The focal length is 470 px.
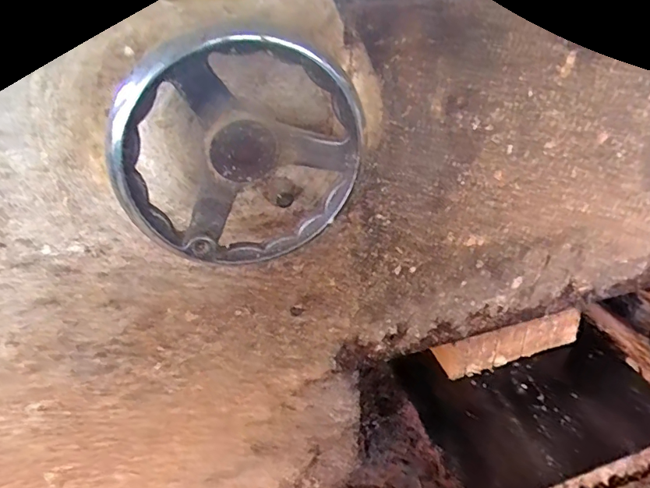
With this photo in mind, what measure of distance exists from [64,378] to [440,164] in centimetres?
38.6

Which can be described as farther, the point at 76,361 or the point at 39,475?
the point at 39,475

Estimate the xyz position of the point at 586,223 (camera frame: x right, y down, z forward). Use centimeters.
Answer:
(28.5, -2.3, 51.5)

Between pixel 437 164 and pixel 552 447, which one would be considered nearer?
pixel 437 164

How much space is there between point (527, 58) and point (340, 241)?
21.7 cm

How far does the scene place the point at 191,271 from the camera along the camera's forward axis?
0.42 meters

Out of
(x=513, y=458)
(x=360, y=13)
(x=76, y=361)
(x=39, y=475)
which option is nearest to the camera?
(x=360, y=13)

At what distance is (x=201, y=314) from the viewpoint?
436 mm

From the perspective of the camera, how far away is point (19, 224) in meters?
0.34

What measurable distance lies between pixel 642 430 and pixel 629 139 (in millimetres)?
339

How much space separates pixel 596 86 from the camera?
16.58 inches

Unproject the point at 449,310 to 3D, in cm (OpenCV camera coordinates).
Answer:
(13.9, 7.4, 52.6)

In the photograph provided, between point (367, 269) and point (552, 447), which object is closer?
point (367, 269)

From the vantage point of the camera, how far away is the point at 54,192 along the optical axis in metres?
0.34

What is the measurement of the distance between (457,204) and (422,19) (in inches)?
6.79

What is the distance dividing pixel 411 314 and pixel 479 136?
201mm

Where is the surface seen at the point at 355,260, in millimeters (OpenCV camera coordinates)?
(29, 16, 450)

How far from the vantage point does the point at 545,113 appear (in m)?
0.42

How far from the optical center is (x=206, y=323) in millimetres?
442

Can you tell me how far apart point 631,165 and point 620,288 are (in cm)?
18.5

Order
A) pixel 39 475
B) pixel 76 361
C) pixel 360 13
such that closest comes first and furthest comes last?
pixel 360 13 < pixel 76 361 < pixel 39 475

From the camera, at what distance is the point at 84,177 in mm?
341

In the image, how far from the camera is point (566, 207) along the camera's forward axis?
0.49m
